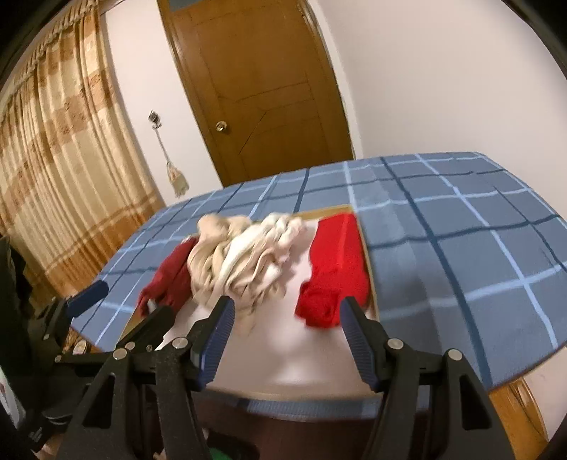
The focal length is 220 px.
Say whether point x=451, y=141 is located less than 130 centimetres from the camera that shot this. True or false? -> true
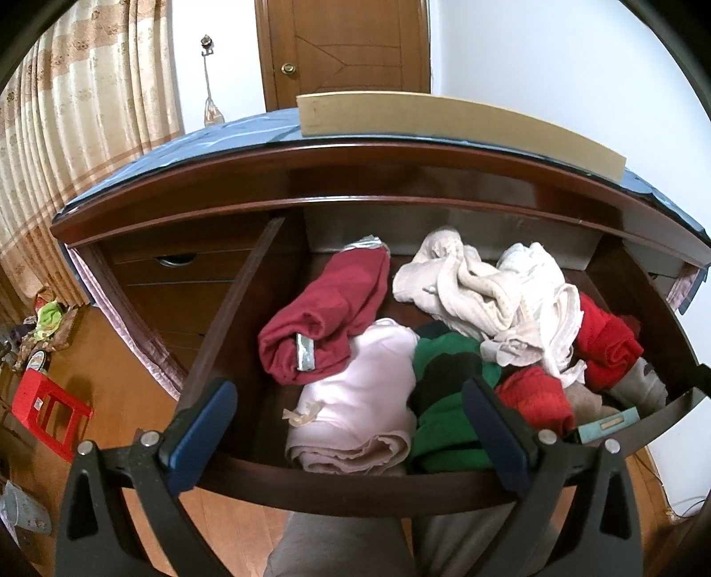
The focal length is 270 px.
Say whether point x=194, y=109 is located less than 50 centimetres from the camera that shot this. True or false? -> false
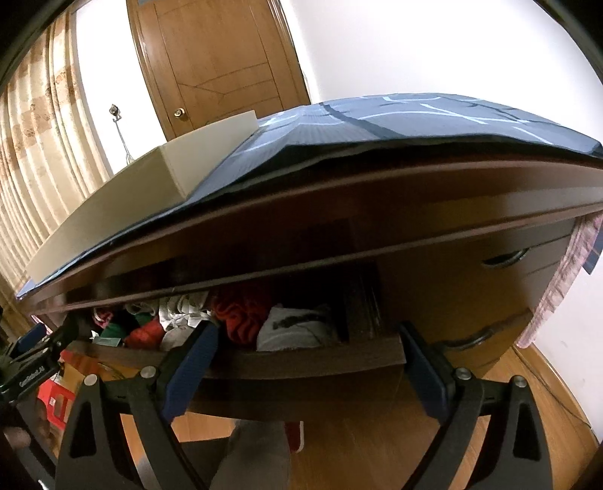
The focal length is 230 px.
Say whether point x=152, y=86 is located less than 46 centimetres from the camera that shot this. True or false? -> false
